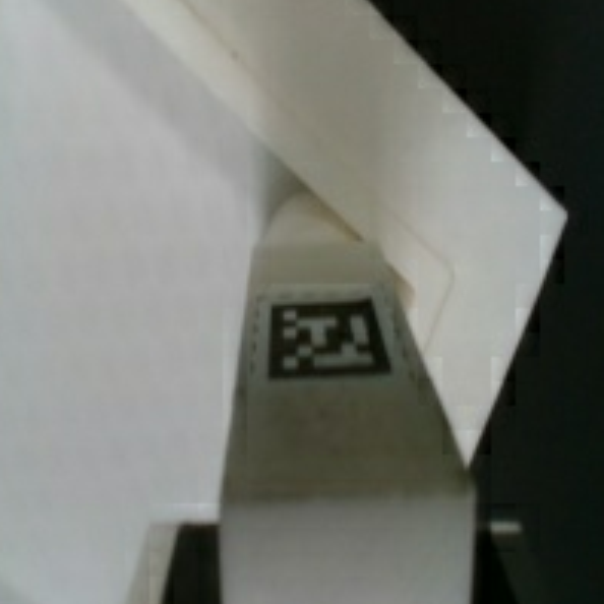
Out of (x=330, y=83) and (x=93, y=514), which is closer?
(x=330, y=83)

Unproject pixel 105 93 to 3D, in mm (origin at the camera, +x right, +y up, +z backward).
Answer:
(-56, 33, -137)

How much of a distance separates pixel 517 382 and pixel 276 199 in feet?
0.28

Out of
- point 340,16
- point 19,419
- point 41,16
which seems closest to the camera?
point 340,16

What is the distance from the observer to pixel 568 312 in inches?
6.03

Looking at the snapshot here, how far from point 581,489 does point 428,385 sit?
0.12 m

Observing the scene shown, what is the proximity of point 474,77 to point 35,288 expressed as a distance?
0.446 ft

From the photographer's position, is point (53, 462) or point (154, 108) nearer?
point (154, 108)

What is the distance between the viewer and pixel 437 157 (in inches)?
4.64

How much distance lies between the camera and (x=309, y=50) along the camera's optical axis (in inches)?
4.42

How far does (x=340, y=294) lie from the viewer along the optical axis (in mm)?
92

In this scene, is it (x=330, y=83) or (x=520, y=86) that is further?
(x=520, y=86)

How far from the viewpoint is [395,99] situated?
11.5cm

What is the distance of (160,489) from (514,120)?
0.13 metres

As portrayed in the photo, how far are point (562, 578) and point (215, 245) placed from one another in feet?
0.45

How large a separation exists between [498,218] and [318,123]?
47 mm

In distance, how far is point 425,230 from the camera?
0.12m

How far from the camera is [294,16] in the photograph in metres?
0.11

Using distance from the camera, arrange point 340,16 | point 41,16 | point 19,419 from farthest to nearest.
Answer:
point 19,419 > point 41,16 > point 340,16

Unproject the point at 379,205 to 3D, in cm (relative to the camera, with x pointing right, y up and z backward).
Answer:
(1.9, 1.3, -12.0)

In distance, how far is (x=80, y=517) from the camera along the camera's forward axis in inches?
6.41

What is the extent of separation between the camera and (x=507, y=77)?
139mm

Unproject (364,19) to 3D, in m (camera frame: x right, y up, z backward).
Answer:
(0.014, 0.037, -0.111)
